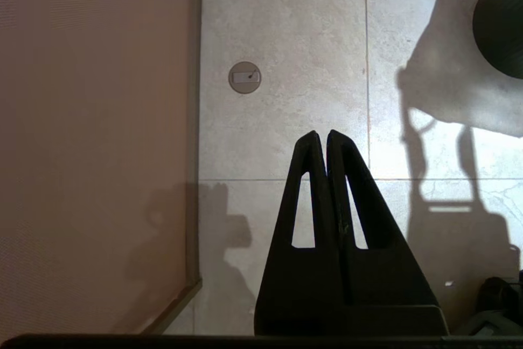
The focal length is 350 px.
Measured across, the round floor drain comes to 58 mm.
